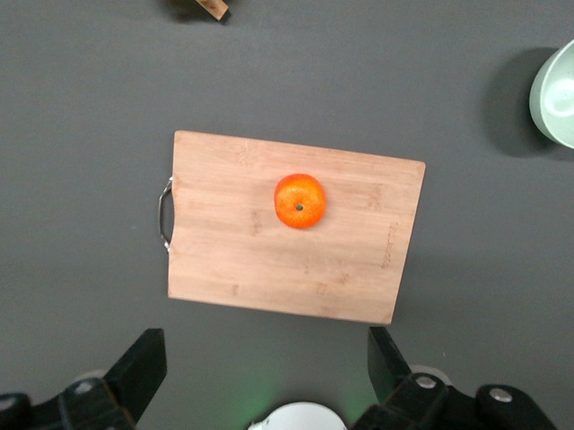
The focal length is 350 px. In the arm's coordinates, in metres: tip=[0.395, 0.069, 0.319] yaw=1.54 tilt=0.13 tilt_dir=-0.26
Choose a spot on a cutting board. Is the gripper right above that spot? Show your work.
Cutting board: at (234, 255)
Where the gripper would land: (287, 223)
Offset right in the image ≈ -0.076 m
Offset up in the image ≈ -0.056 m
Image right, in the arm's axes = (cos(yaw), sin(yaw)) = (cos(1.54), sin(1.54)) = (0.031, 1.000)
Image up, in the arm's axes = (-sin(yaw), cos(yaw)) = (-1.000, 0.031)
Move = offset right * image right + offset up * image up = -0.076 * (0.031, 1.000) + (-0.056) * (-1.000, 0.031) = (0.054, -0.078) m
New position = tip + move = (0.395, 0.069) + (0.054, -0.078) = (0.449, -0.009) m
Distance to move = sqrt(0.054^2 + (-0.078)^2) = 0.095 m
Lined up (within 0.02 m)? 0.095 >= 0.02, so no
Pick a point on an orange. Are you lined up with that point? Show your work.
Orange: at (300, 199)
Where the gripper would land: (287, 223)
Offset right in the image ≈ 0.016 m
Offset up in the image ≈ 0.031 m
Image right, in the arm's axes = (cos(yaw), sin(yaw)) = (cos(1.54), sin(1.54)) = (0.031, 1.000)
Image up, in the arm's axes = (-sin(yaw), cos(yaw)) = (-1.000, 0.031)
Move = offset right * image right + offset up * image up = 0.016 * (0.031, 1.000) + 0.031 * (-1.000, 0.031) = (-0.031, 0.017) m
New position = tip + move = (0.395, 0.069) + (-0.031, 0.017) = (0.364, 0.086) m
Distance to move = sqrt((-0.031)^2 + 0.017^2) = 0.035 m
Lined up (within 0.02 m)? 0.035 >= 0.02, so no
